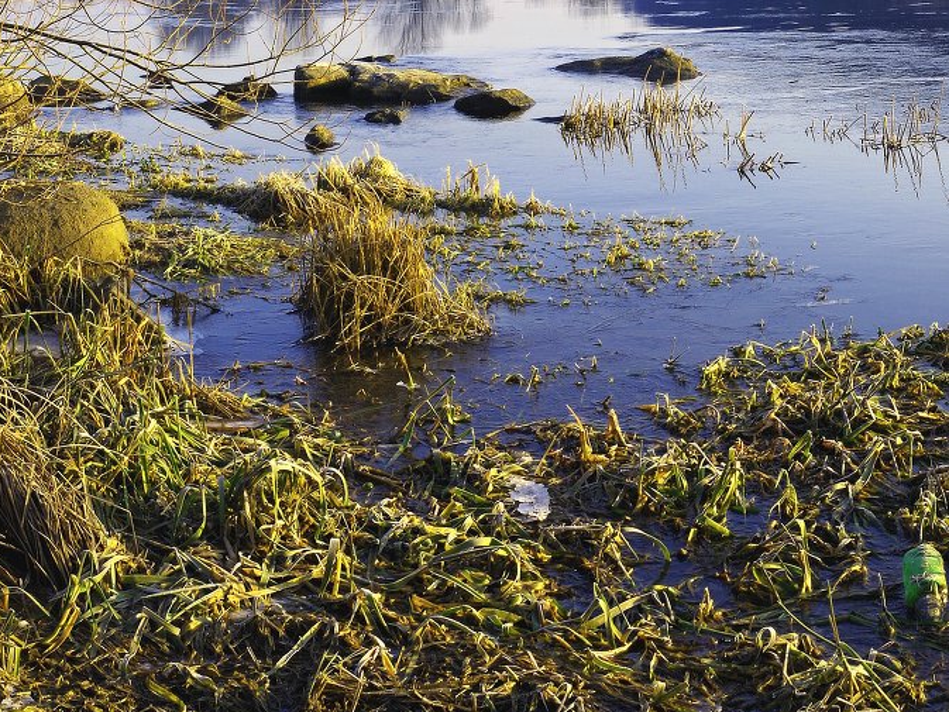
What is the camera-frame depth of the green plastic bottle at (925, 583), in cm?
457.4
